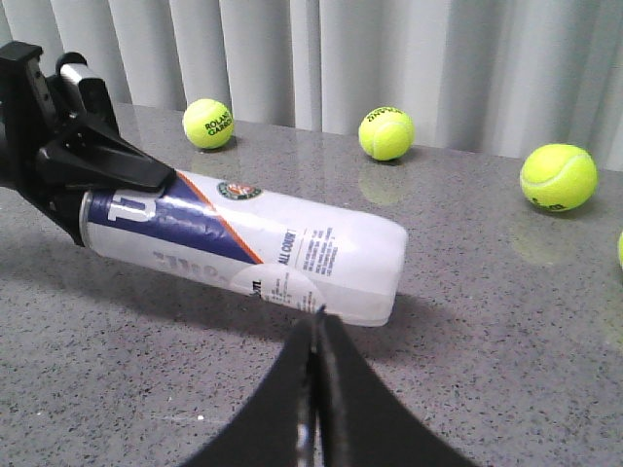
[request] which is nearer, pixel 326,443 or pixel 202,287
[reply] Pixel 326,443
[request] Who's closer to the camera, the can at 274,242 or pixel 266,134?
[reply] The can at 274,242
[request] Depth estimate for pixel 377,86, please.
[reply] 0.677 m
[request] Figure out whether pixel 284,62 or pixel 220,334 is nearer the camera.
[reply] Pixel 220,334
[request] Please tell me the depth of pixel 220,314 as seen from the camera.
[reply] 0.372 m
